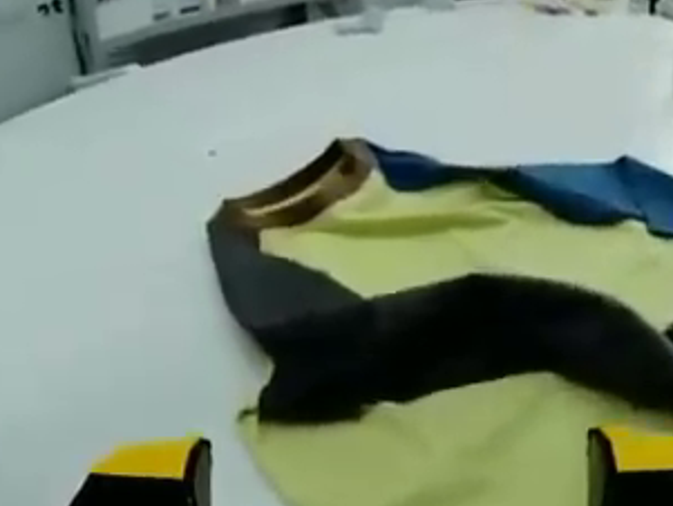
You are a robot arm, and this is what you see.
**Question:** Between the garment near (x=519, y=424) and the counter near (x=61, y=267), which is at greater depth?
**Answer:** The counter

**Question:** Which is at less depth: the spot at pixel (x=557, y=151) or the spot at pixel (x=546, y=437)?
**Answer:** The spot at pixel (x=546, y=437)

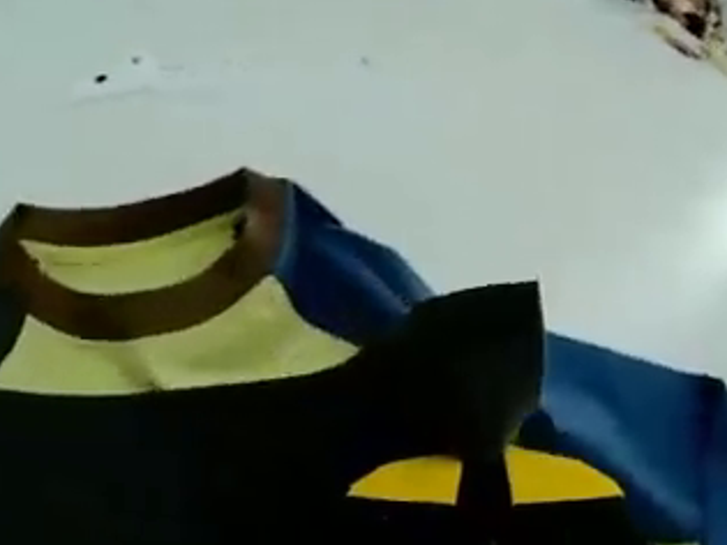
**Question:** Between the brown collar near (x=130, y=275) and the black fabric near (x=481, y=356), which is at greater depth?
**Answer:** The brown collar

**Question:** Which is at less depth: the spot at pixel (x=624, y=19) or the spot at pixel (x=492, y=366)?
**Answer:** The spot at pixel (x=492, y=366)

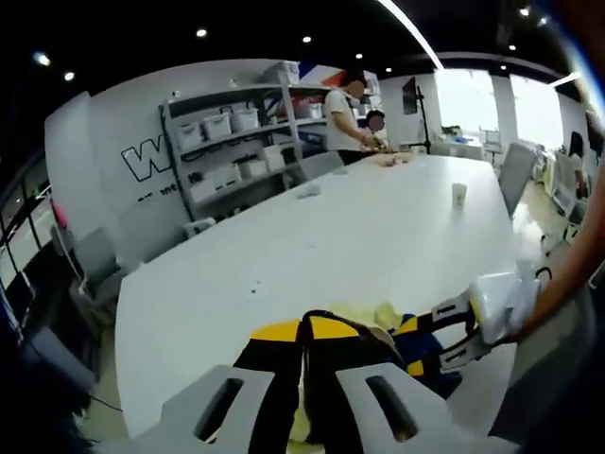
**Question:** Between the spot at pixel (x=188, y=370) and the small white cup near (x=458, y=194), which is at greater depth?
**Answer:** The small white cup near (x=458, y=194)

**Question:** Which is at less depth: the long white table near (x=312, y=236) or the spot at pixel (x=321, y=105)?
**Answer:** The long white table near (x=312, y=236)

